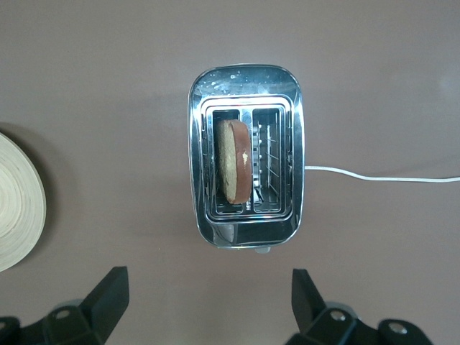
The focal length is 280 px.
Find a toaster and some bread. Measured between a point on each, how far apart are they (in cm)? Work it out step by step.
Toaster: at (244, 80), depth ≈ 35.7 cm
Bread: at (233, 160), depth ≈ 32.8 cm
Difference across the image ≈ 10.6 cm
Depth difference = 35.7 − 32.8 = 2.9 cm
Distance = √(difference across the image² + depth difference²) = √(10.6² + 2.9²) = 11.0 cm
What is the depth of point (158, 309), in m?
0.599
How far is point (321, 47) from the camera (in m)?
0.525
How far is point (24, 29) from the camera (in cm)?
50.7
